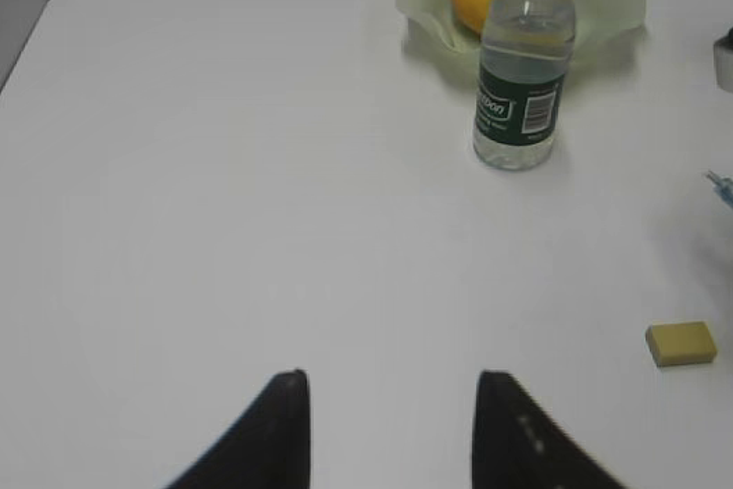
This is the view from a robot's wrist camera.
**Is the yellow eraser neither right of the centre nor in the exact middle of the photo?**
No.

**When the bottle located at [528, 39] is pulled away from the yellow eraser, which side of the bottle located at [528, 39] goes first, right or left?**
Left.

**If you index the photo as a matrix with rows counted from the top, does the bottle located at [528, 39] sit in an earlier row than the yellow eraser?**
Yes.

